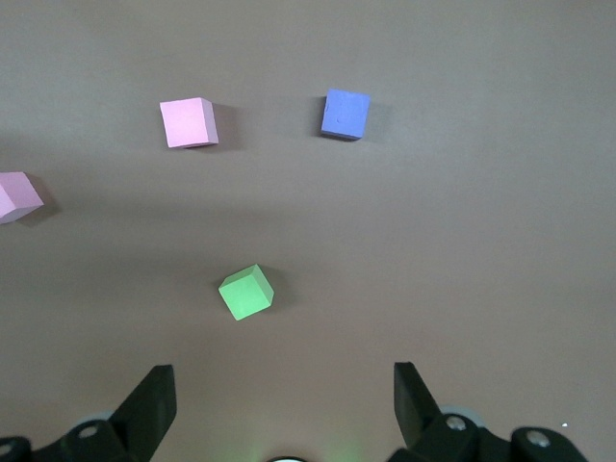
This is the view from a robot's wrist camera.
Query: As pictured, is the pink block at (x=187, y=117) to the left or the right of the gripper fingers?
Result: Left
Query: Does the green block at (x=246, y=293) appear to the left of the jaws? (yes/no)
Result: Yes
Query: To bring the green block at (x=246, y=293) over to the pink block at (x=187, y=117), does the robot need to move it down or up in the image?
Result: Up
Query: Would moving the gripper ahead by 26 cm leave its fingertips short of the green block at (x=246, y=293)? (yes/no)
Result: Yes
